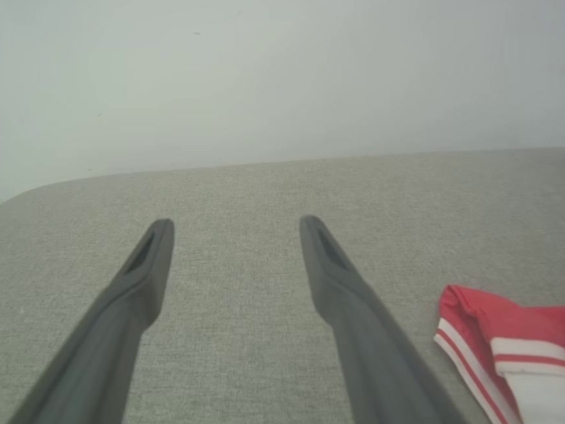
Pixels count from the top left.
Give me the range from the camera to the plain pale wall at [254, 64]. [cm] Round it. Roughly 53 cm.
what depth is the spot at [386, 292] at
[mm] Its depth is about 232 mm.
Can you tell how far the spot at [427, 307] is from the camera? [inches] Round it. It's 9 in away.
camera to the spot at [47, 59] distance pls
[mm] Its depth is about 511 mm.
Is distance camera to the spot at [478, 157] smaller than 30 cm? No
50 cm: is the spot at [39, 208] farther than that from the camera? No
